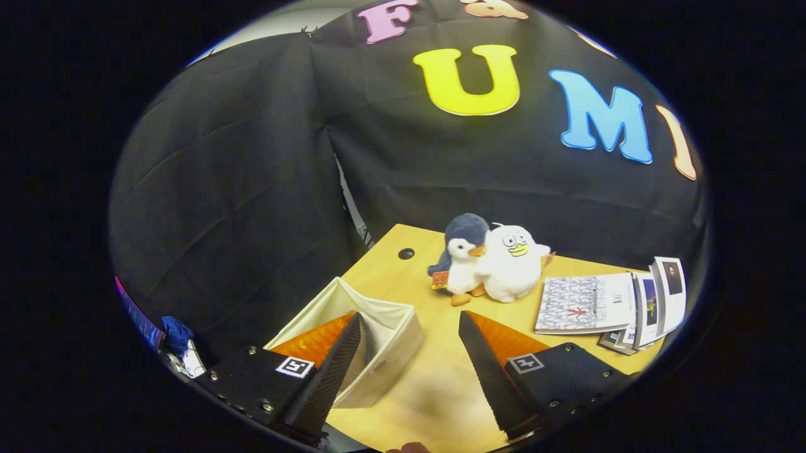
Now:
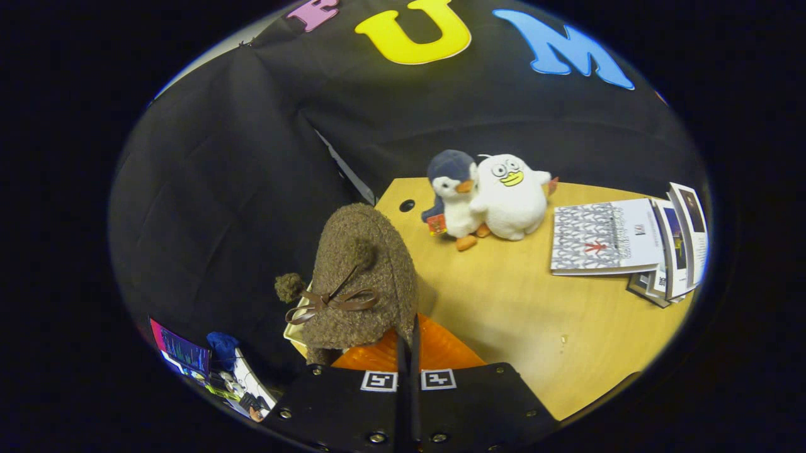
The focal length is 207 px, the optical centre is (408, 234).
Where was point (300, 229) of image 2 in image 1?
[287, 246]
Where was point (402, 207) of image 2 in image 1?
[400, 254]
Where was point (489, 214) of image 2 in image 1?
[490, 278]
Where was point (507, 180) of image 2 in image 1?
[514, 251]
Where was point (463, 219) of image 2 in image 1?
[466, 279]
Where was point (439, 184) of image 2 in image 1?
[455, 244]
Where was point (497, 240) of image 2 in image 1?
[489, 300]
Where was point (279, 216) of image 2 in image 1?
[272, 228]
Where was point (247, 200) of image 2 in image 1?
[246, 201]
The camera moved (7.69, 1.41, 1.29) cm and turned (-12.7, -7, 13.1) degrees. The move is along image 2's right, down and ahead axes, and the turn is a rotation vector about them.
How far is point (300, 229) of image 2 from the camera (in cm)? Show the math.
Match in image 1: (287, 246)
Lens distortion: too large to triangulate
Depth by eye ≈ 91.9 cm
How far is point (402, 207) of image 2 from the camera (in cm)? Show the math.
Match in image 1: (400, 254)
Lens distortion: small
Corrected for the turn = (400, 254) rotated by (12.7, 7, -13.1) degrees = (425, 207)
Shift in x = 425 − 402 = 23 px
Pixels from centre = 425 − 408 = 17 px
Depth = (focal length × move right − pixels from centre × move ahead) / shift = (207 × 7.69 − 17 × 1.29) / 23 = (1591.83 − 21.93) / 23 = 1569.9 / 23 = 68.3 cm
